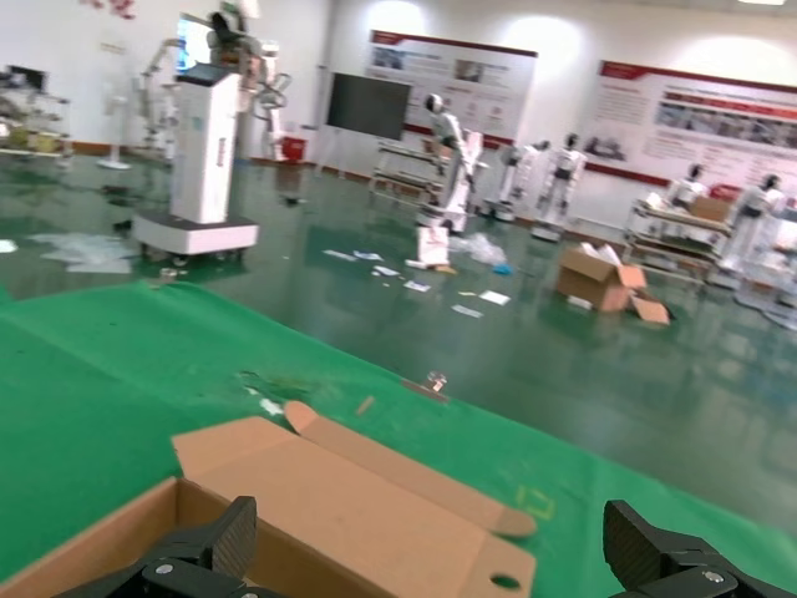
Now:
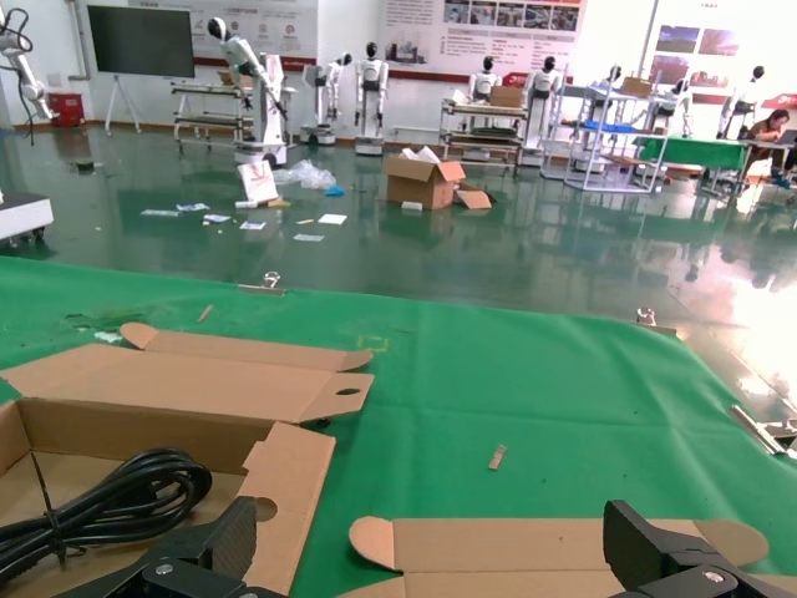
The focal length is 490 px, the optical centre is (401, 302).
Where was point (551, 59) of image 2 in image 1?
[773, 177]
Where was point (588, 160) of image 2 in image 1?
[795, 294]
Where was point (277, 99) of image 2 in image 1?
[469, 172]
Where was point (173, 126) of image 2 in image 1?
[371, 179]
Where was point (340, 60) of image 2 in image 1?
[537, 145]
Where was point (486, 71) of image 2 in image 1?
[690, 179]
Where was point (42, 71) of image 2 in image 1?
[284, 120]
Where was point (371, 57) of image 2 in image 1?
[569, 147]
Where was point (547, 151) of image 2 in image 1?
[747, 274]
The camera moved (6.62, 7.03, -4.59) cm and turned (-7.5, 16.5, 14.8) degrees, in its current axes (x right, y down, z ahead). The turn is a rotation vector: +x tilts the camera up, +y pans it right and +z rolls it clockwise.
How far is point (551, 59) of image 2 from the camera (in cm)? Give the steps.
In image 1: (773, 177)
Lens distortion: small
With the camera's turn undone = (773, 177) rotated by (7.5, -16.5, -14.8) degrees = (554, 63)
Shift in y = 63 - 59 = 4 px, too small to triangulate
Estimated depth ≈ 521.3 cm
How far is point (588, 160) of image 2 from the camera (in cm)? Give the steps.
In image 1: (795, 294)
Lens distortion: small
With the camera's turn undone = (795, 294) rotated by (7.5, -16.5, -14.8) degrees = (589, 165)
Shift in y = 165 - 160 = 5 px, too small to triangulate
Estimated depth ≈ 510.8 cm
